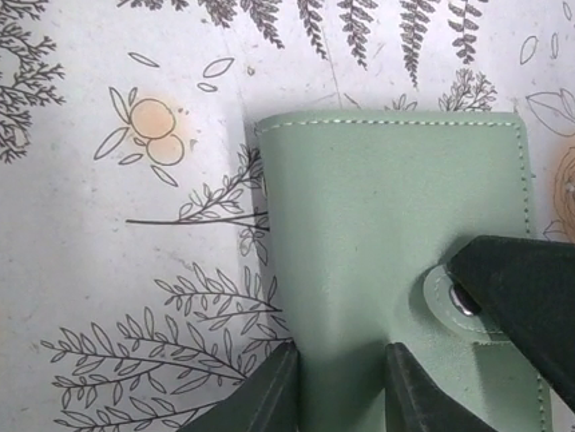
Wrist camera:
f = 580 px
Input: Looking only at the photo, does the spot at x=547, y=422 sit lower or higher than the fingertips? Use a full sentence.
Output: In the photo, the spot at x=547, y=422 appears lower than the fingertips.
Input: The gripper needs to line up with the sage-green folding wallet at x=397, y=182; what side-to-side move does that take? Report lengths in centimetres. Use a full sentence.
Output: Measured sideways from the fingers, the position of the sage-green folding wallet at x=397, y=182 is 1.4 centimetres to the right.
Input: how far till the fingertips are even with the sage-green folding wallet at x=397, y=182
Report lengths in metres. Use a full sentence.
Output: The approach depth from the fingertips to the sage-green folding wallet at x=397, y=182 is about 0.032 metres.
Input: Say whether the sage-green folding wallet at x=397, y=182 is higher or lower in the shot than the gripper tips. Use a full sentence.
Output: In the shot, the sage-green folding wallet at x=397, y=182 appears higher than the gripper tips.
